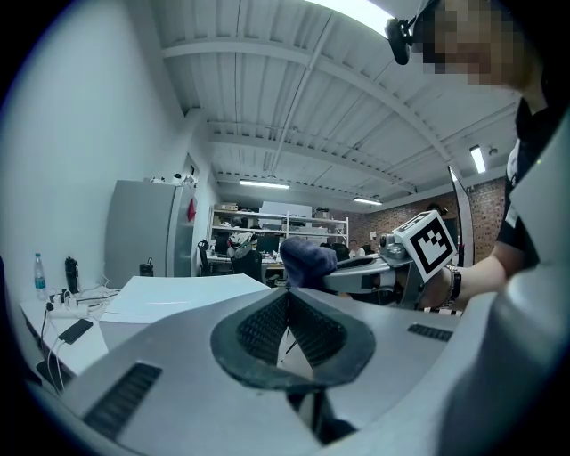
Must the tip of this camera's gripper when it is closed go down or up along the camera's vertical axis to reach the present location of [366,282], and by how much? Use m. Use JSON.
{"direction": "down", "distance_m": 0.023}

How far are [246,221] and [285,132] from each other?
271.5 centimetres

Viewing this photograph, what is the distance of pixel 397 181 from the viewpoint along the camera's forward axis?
9.614ft

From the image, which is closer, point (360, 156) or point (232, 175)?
point (360, 156)

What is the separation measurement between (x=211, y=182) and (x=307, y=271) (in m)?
3.595

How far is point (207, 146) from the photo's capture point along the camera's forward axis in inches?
73.12

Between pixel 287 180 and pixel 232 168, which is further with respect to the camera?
pixel 287 180

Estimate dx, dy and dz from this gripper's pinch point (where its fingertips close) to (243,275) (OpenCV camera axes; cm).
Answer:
(-19.7, 18.0, 45.6)

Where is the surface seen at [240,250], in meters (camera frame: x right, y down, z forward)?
(-0.525, 0.310, 1.480)

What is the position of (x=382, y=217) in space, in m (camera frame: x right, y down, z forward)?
(3.495, -0.213, 4.272)

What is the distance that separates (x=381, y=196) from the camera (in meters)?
4.101

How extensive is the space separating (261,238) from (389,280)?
302.2 centimetres

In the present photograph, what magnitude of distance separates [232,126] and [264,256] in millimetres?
2590

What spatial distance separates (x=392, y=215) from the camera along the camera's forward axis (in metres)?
3.949

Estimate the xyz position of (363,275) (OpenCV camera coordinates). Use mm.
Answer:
(100, 67, 152)

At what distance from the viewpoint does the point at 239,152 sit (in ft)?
8.305

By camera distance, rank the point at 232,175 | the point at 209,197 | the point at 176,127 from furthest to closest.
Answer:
the point at 232,175 → the point at 209,197 → the point at 176,127

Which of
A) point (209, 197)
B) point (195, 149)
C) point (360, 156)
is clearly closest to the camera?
point (195, 149)

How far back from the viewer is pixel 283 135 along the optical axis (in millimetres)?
1762

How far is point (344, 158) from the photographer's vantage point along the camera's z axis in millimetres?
2507

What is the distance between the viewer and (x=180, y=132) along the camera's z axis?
4.097ft

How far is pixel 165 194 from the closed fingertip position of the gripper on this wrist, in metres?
1.004

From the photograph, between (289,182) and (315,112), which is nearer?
(315,112)

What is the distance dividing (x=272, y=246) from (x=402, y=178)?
3883 millimetres

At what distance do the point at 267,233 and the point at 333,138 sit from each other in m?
2.629

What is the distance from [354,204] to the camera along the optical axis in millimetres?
4577

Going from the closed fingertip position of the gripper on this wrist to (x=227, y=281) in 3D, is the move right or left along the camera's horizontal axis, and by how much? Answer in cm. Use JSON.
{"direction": "left", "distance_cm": 22.5}
